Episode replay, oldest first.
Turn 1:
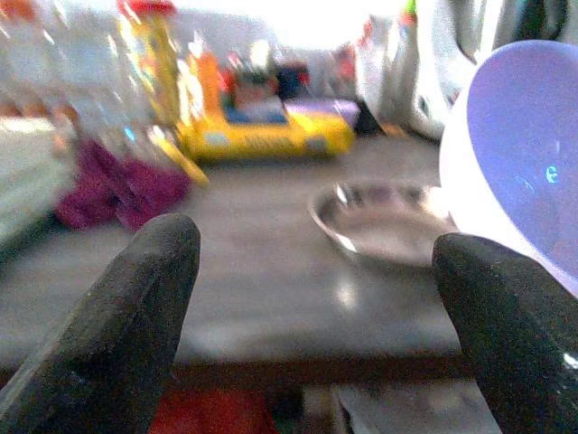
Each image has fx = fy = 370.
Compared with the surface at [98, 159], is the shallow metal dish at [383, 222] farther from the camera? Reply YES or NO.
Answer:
NO
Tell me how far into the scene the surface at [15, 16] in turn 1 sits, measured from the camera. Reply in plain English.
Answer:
Along the camera's viewing axis, the surface at [15, 16] in turn 1 is 0.708 m out.
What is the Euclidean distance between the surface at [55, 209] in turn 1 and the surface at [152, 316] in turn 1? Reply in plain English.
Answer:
The real-world distance between the surface at [55, 209] in turn 1 and the surface at [152, 316] in turn 1 is approximately 0.343 m.
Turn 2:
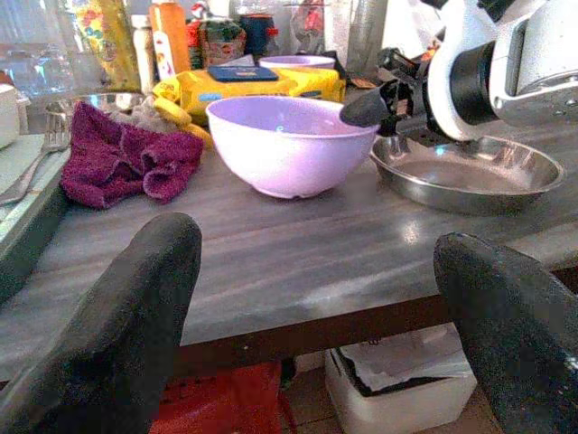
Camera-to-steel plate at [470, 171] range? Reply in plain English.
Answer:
The depth of the steel plate at [470, 171] is 0.350 m.
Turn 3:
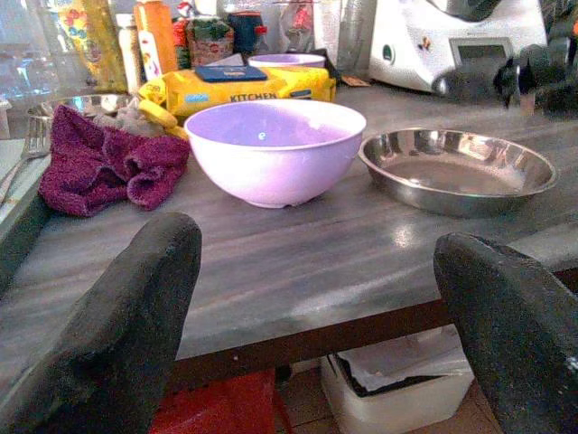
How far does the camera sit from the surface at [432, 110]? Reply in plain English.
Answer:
The surface at [432, 110] has a depth from the camera of 0.560 m.
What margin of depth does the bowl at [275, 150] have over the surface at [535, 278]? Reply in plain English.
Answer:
Seen from the camera, the bowl at [275, 150] lies further off than the surface at [535, 278] by about 0.168 m.
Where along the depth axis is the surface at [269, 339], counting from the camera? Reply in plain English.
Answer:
Looking through the camera, the surface at [269, 339] is about 0.200 m away.
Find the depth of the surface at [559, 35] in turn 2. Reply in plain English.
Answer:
The distance between the lens and the surface at [559, 35] in turn 2 is 0.175 m.
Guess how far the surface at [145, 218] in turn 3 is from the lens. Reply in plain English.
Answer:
Relative to the camera, the surface at [145, 218] in turn 3 sits at a depth of 0.282 m.
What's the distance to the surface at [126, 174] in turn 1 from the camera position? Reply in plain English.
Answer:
As far as I can tell, the surface at [126, 174] in turn 1 is 0.391 m from the camera.
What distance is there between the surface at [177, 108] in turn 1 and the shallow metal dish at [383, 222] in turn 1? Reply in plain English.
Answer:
The direct distance between the surface at [177, 108] in turn 1 and the shallow metal dish at [383, 222] in turn 1 works out to 0.551 m.
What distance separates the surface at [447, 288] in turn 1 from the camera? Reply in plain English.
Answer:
The camera sees the surface at [447, 288] in turn 1 at a depth of 0.096 m.
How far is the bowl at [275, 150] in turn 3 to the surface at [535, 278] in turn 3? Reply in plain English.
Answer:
The bowl at [275, 150] in turn 3 and the surface at [535, 278] in turn 3 are 0.187 m apart.
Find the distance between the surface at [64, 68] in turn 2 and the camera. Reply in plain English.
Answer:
The surface at [64, 68] in turn 2 sits 0.633 m from the camera.
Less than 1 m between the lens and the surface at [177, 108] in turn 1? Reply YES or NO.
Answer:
YES
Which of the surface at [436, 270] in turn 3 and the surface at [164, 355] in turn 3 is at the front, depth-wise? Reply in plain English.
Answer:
Of the surface at [436, 270] in turn 3 and the surface at [164, 355] in turn 3, nearest the camera position is the surface at [164, 355] in turn 3.
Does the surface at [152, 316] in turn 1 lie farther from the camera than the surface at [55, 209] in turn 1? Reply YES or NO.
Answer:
NO
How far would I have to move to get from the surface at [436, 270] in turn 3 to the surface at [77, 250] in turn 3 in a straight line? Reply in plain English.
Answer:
Going straight from the surface at [436, 270] in turn 3 to the surface at [77, 250] in turn 3 covers 0.235 m.
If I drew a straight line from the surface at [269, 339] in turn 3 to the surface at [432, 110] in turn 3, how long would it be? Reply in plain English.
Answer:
The segment joining the surface at [269, 339] in turn 3 and the surface at [432, 110] in turn 3 has a length of 0.482 m.
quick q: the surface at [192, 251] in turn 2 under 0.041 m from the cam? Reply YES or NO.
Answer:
NO
